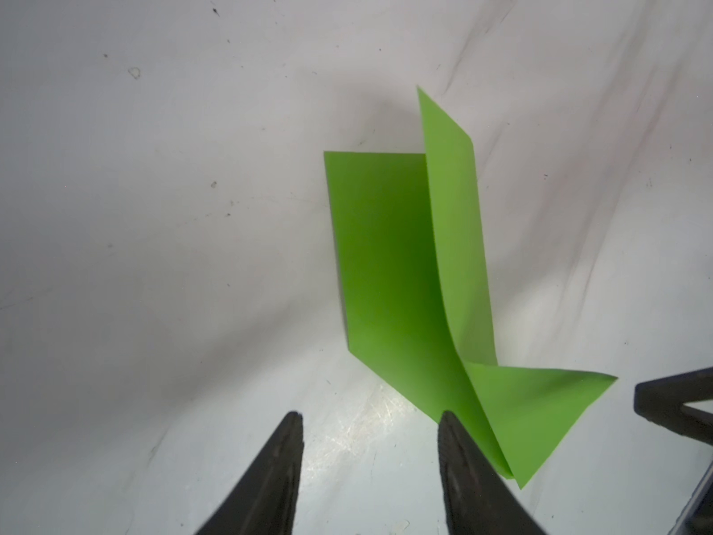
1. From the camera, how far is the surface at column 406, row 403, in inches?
6.6 inches.
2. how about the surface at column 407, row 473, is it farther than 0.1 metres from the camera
Yes.
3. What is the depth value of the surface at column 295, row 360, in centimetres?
14.7 centimetres.
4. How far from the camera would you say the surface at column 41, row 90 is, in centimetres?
11.9 centimetres.
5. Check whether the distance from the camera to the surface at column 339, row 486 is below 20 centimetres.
Yes.
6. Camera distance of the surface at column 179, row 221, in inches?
5.2 inches.
